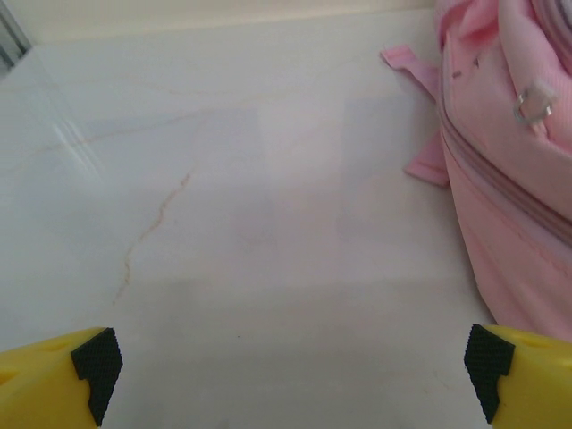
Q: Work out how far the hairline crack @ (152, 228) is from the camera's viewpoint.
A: around 0.204 meters
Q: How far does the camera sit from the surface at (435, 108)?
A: around 0.254 meters
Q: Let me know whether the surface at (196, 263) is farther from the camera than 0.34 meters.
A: no
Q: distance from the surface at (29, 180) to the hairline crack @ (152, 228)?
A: around 0.109 meters
